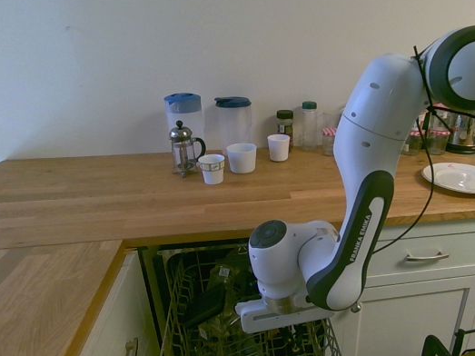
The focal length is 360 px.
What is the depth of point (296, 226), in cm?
65.6
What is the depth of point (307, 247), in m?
0.643
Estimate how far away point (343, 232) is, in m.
0.571
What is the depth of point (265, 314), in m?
0.734
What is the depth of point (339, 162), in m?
0.585
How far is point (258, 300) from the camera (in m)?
0.723
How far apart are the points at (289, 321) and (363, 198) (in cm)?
34.8
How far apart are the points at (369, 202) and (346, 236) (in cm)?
6.5
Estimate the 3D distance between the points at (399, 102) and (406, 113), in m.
0.022
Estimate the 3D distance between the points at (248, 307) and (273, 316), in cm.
5.7
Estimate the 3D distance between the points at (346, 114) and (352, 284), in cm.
27.3
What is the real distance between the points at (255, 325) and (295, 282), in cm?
15.0
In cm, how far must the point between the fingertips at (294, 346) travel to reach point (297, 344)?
2.5
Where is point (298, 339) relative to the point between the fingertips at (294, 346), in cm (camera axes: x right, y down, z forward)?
0.7, -3.0, -3.2
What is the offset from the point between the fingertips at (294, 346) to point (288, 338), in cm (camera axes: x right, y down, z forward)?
-1.5, -3.4, -3.7
